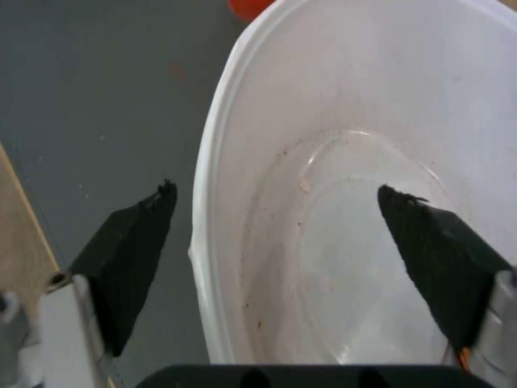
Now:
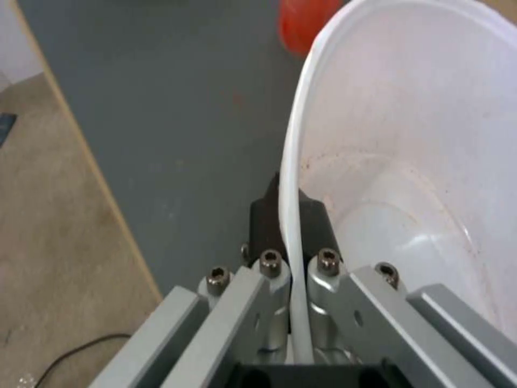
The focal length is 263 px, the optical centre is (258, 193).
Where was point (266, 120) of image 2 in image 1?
[207, 92]
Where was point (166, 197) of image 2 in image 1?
[86, 177]
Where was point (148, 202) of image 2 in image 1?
[64, 183]
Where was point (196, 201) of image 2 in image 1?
[121, 181]
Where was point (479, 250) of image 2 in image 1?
hidden
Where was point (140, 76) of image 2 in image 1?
[66, 44]
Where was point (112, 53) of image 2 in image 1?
[33, 17]
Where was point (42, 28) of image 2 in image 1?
out of view
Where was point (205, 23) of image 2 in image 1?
out of view
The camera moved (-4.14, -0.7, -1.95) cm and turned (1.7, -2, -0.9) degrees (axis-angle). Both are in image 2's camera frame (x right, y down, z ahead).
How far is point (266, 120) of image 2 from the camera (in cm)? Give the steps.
In image 1: (207, 92)
Lens distortion: small, but non-square pixels can throw off triangulation
Depth ≈ 24.4 cm
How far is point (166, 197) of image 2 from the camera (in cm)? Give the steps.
In image 1: (86, 177)
Lens distortion: small
Corrected for the turn = (86, 177) rotated by (-1.7, 2, 0.9) degrees = (99, 183)
Shift in x = 99 - 166 = -67 px
Pixels from centre = 99 - 258 = -159 px
Depth = (focal length · move right - pixels from centre · move ahead) / shift = (263 · (-4.14) - (-159) · (-1.95)) / (-67) = (-1088.82 - 310.05) / (-67) = -1398.87 / (-67) = 20.9 cm
